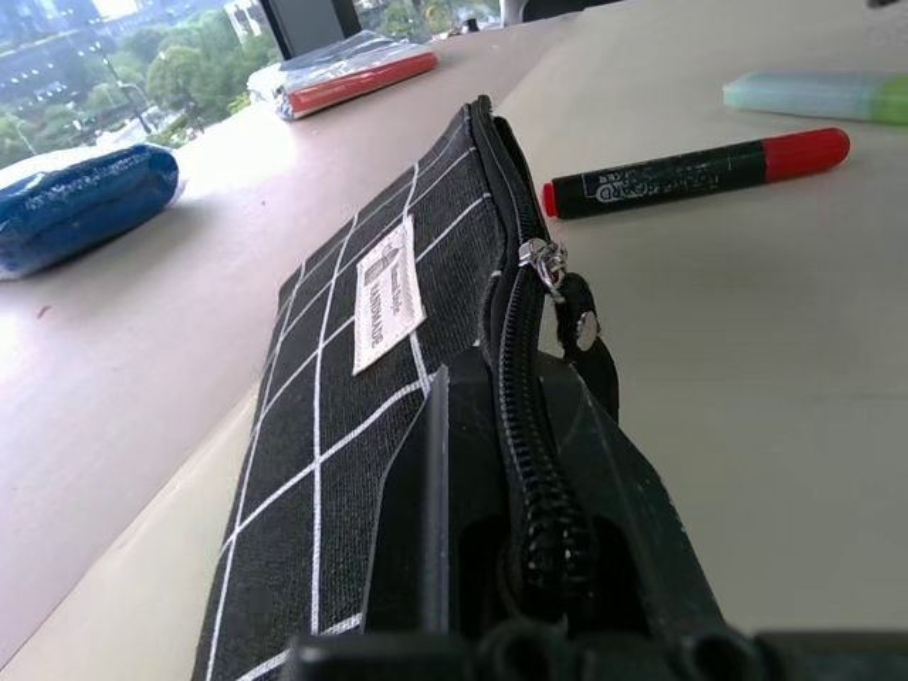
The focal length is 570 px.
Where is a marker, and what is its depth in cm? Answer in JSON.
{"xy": [771, 159], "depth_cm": 22.4}
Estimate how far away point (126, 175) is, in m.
0.418
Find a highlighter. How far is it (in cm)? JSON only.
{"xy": [874, 98], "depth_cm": 24.6}
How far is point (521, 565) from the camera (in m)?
0.060
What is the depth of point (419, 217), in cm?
17.4
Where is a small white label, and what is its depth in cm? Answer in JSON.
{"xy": [389, 301], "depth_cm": 15.9}
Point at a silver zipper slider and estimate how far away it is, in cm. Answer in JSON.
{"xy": [546, 256], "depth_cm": 10.8}
